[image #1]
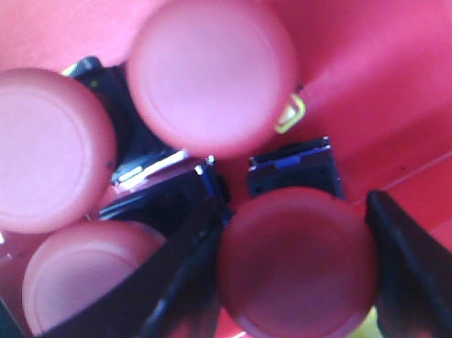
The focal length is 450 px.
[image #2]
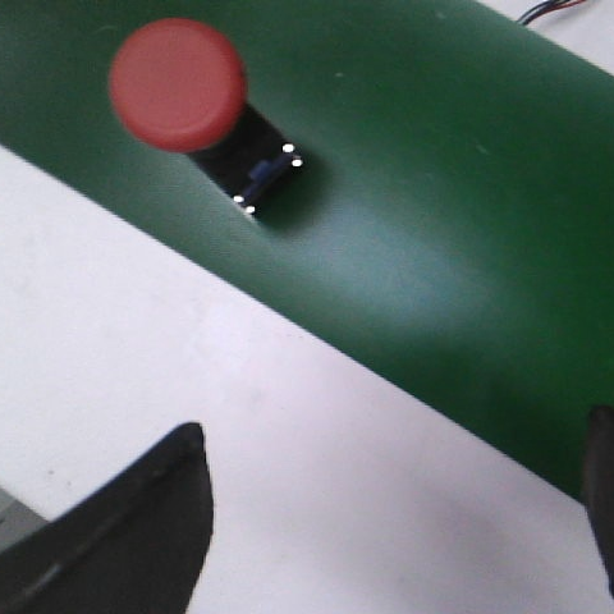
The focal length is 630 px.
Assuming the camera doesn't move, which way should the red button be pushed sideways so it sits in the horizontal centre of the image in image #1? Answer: left
